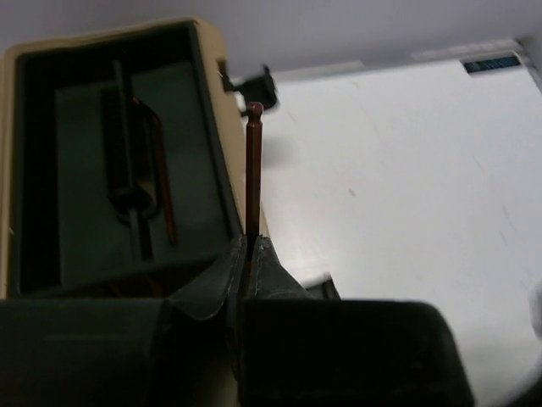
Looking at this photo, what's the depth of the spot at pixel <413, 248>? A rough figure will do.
48 cm
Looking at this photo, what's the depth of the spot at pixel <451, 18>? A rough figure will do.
55 cm
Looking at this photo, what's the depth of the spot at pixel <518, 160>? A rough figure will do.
53 cm
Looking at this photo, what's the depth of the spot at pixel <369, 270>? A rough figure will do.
46 cm
